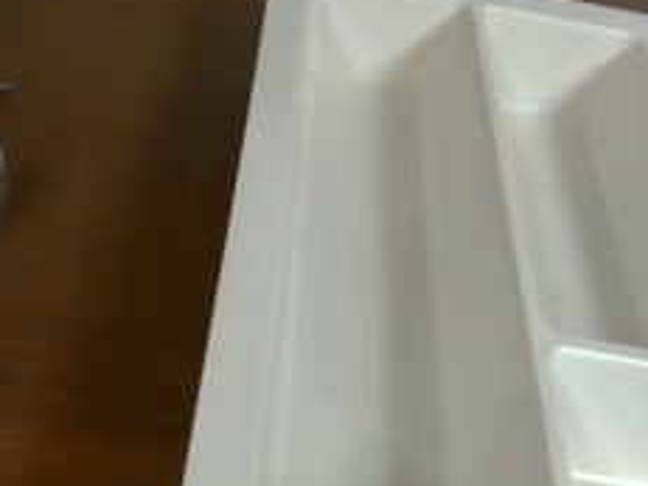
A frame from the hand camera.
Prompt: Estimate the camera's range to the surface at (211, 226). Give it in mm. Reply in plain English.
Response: Around 340 mm.

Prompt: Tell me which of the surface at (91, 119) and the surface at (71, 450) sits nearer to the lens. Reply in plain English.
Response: The surface at (71, 450), it seems.

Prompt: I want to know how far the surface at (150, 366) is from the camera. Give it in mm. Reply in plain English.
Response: 287 mm from the camera.

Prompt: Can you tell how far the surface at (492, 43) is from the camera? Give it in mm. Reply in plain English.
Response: The camera is 417 mm from the surface at (492, 43).

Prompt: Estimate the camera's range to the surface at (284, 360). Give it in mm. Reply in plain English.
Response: Its depth is about 299 mm.

